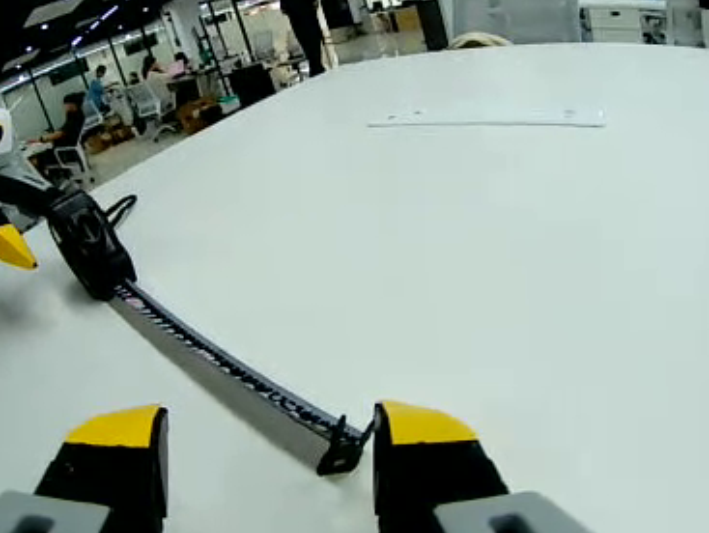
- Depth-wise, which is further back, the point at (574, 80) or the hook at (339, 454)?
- the point at (574, 80)
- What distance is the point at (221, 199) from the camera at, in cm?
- roughly 41.3cm
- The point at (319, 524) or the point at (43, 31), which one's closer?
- the point at (319, 524)
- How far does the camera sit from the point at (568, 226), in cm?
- roughly 24.0cm
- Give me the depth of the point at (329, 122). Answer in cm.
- roughly 56.9cm
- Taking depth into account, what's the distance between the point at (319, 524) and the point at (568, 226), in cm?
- roughly 21.9cm
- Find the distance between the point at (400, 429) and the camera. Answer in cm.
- roughly 9.1cm
